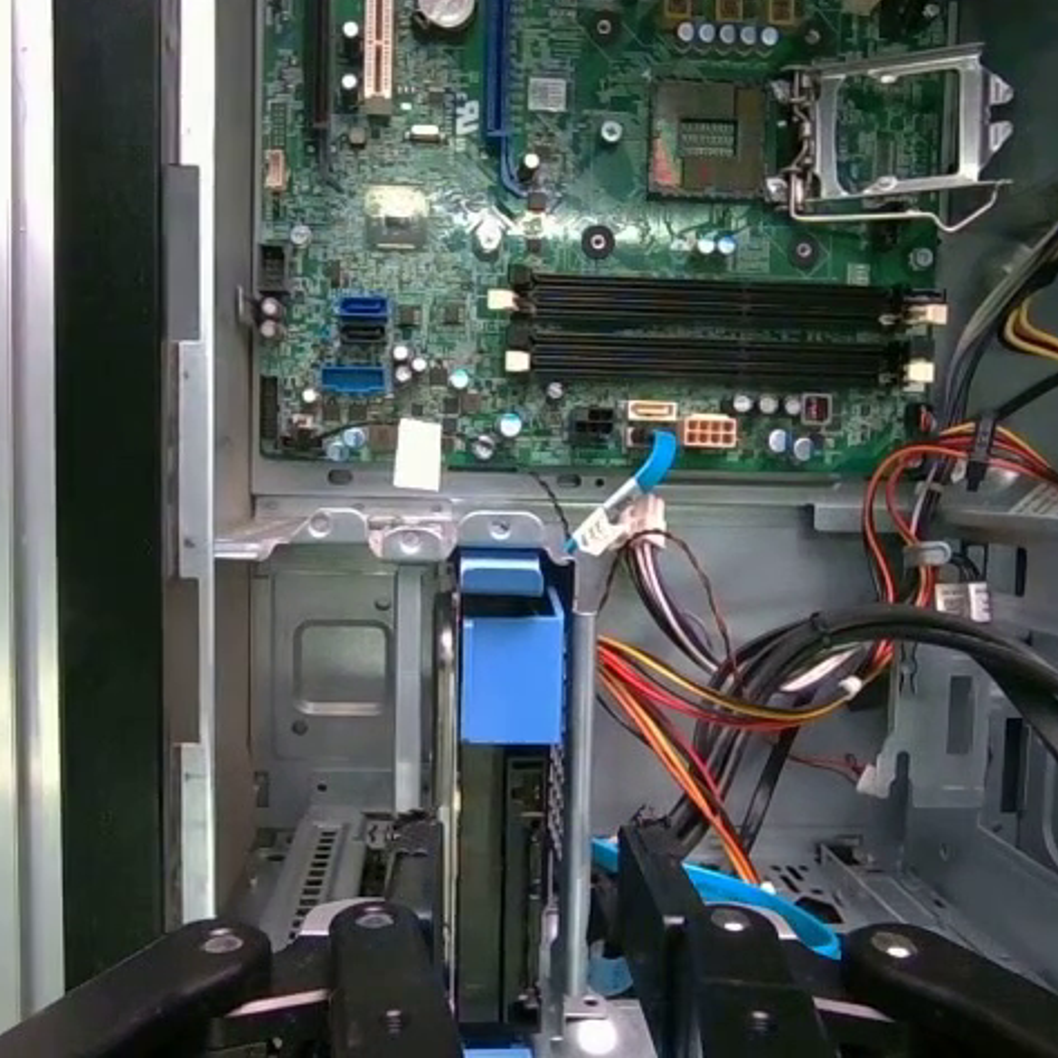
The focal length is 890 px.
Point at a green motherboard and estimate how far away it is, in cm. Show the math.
Location: (531, 247)
Opposite edges: (262, 218), (935, 231)
Span in the image = √((935 - 262)² + (231 - 218)²) = 673 px
Physical span ≈ 24.3 cm
Distance = focal length × physical span / span in the image = 890 × 24.3 / 673 = 32.1 cm
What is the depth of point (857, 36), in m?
0.315
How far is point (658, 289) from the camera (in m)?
0.314
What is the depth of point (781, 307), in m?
0.317
